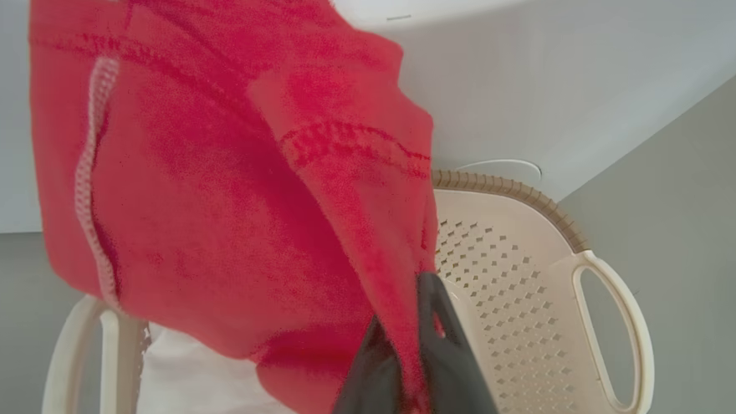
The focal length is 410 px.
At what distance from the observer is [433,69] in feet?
0.653

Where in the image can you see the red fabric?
(230, 178)

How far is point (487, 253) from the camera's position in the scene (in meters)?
0.327

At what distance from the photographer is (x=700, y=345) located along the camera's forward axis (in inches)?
17.33

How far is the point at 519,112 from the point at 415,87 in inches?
3.00

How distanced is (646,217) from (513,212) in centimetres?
35.0

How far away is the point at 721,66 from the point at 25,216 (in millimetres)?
452

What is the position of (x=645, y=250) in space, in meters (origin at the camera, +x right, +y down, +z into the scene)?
(0.352, 0.056, 0.488)

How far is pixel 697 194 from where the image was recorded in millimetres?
553

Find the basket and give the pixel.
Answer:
[615, 294]

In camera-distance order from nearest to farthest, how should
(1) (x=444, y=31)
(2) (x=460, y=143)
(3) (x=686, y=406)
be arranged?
(1) (x=444, y=31) < (2) (x=460, y=143) < (3) (x=686, y=406)

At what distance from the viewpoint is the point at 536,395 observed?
0.309 meters

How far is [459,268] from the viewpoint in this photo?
1.149 feet

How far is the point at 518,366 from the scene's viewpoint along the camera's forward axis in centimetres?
33.0

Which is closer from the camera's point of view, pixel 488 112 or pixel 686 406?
pixel 488 112

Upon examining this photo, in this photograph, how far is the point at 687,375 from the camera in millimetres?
419

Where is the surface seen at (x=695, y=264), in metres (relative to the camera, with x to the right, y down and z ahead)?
(0.430, 0.076, 0.493)

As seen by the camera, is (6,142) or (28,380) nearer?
(6,142)

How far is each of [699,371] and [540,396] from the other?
0.277m
